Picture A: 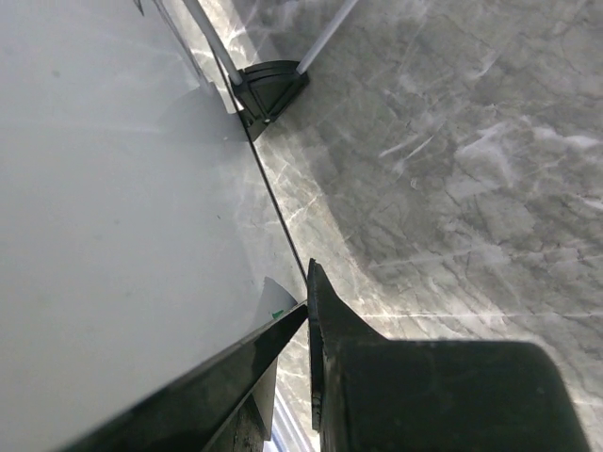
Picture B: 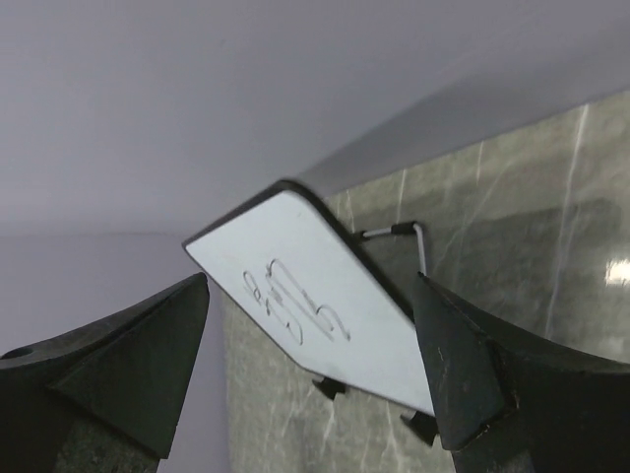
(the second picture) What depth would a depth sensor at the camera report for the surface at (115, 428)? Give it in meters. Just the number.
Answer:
0.09
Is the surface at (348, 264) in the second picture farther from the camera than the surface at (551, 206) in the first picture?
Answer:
Yes
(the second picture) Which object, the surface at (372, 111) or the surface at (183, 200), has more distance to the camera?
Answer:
surface at (183, 200)
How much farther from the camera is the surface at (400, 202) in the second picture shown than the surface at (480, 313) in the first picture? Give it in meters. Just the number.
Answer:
0.19
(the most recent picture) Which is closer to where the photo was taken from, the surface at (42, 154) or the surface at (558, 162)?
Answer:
surface at (558, 162)
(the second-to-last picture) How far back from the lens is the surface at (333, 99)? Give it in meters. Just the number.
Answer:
0.20
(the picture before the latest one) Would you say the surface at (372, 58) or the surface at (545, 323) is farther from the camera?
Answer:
surface at (372, 58)
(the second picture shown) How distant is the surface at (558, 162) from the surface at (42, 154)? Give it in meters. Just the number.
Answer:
0.36
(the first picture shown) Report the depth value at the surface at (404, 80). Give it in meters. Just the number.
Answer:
0.16
